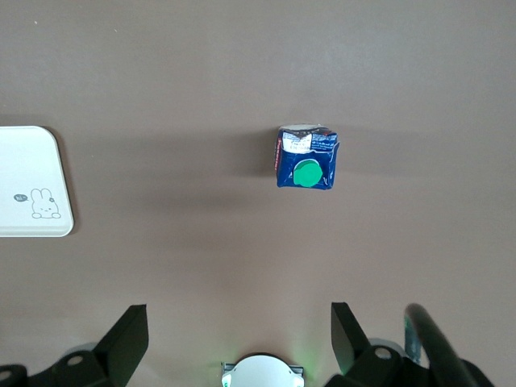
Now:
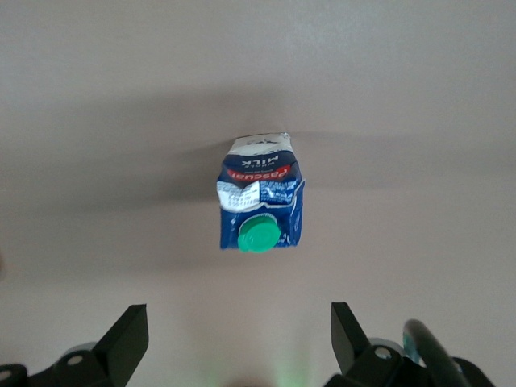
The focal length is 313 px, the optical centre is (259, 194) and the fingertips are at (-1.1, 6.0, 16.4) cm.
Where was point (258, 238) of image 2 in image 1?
[307, 175]
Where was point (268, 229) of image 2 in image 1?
[314, 169]
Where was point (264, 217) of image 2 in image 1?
[311, 161]
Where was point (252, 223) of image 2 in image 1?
[304, 163]
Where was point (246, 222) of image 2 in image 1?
[299, 163]
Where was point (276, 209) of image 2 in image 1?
[322, 154]
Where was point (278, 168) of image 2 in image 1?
[322, 132]
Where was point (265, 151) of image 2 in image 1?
[308, 128]
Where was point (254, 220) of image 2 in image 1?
[305, 162]
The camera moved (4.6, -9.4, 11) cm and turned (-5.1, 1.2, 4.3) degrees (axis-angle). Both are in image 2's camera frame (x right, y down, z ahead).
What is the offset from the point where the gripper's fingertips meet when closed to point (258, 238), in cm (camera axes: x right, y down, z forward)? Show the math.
Same point in image 1: (307, 175)
Lens distortion: small
Without the rotation = (307, 175) rotated by (5.1, -1.2, -4.3) degrees = (298, 144)
Disparity in y = 144 - 238 = -94 px
Pixels from centre = 144 - 194 = -50 px
Depth = (focal length * move down - pixels from centre * move ahead) / disparity = (313 * (-9.4) - (-50) * 11) / (-94) = (-2942.2 - (-550)) / (-94) = -2392.2 / (-94) = 25.4 cm
Right of the camera = (x - centre x) * depth / focal length = (258 - 259) * 25.4 / 313 = -0.1 cm
Down from the camera = (y - centre y) * depth / focal length = (238 - 194) * 25.4 / 313 = 3.6 cm
From the fingertips = (right, down, depth) - fingertips = (-0.1, 3.6, 25.4) - (-1.1, 6.0, 16.4) = (1.0, -2.4, 9.0) cm
Between the fingers? no
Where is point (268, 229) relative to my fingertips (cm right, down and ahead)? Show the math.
Same point in image 1: (314, 169)
Lens distortion: small
Without the rotation = (314, 169) rotated by (5.1, -1.2, -4.3) degrees = (305, 137)
Disparity in y = 137 - 229 = -92 px
Pixels from centre = 137 - 194 = -57 px
Depth = (focal length * move down - pixels from centre * move ahead) / disparity = (313 * (-9.4) - (-57) * 11) / (-92) = (-2942.2 - (-627)) / (-92) = -2315.2 / (-92) = 25.2 cm
Right of the camera = (x - centre x) * depth / focal length = (268 - 259) * 25.2 / 313 = 0.7 cm
Down from the camera = (y - centre y) * depth / focal length = (229 - 194) * 25.2 / 313 = 2.8 cm
From the fingertips = (right, down, depth) - fingertips = (0.7, 2.8, 25.2) - (-1.1, 6.0, 16.4) = (1.8, -3.2, 8.8) cm
Between the fingers? no
